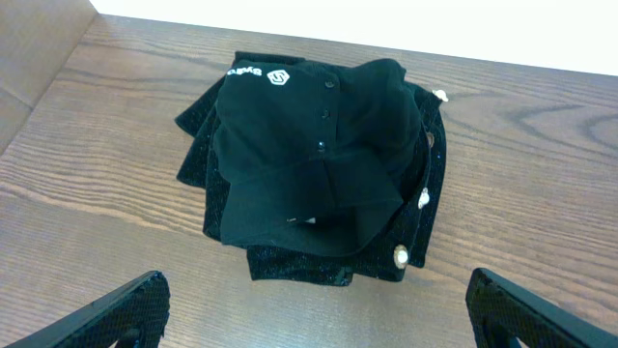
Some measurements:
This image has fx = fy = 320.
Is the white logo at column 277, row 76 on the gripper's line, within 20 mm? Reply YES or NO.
NO
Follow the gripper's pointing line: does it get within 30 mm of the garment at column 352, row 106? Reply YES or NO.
NO
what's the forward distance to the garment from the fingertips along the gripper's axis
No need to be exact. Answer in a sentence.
Along the tool axis, the garment sits beyond the tool tip by 281 mm.
